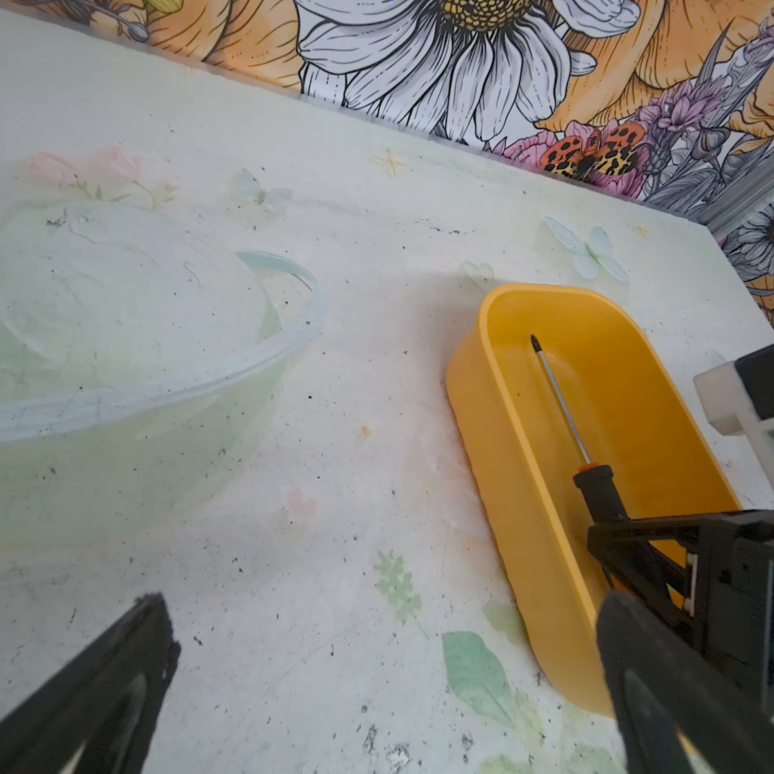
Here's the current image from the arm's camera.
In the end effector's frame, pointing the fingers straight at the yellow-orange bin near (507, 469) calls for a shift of 69mm to the right and 66mm down.
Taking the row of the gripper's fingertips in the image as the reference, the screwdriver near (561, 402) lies above it.
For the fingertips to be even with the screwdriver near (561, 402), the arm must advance 233mm.
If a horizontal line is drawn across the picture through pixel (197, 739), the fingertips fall above it.
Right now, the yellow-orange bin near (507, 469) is 163mm from the gripper tips.
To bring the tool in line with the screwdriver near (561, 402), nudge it right.
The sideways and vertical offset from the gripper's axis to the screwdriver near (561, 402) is 139mm to the right and 83mm down.
